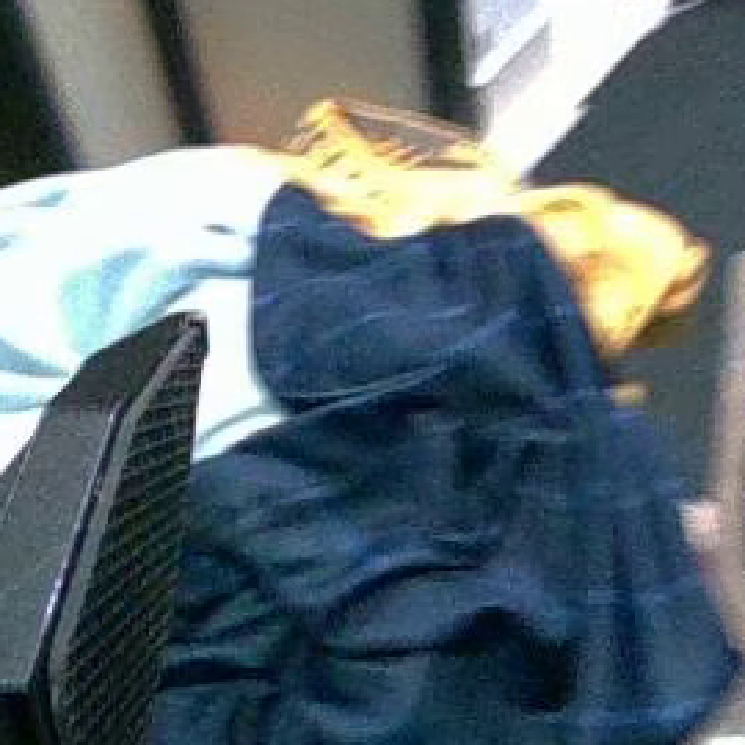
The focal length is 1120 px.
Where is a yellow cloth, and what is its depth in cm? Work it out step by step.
Pixel: (393, 172)
Edges: (304, 113), (681, 308)
Size in pixels = √((681 - 304)² + (308 - 113)²) = 424 px
Actual size ≈ 18.3 cm
Depth = focal length · actual size / size in pixels = 1120 · 18.3 / 424 = 48.3 cm
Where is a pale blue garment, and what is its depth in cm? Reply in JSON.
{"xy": [48, 269], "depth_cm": 37.2}
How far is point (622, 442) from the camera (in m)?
0.321
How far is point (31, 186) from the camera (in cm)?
40.9
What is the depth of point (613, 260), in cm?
41.3
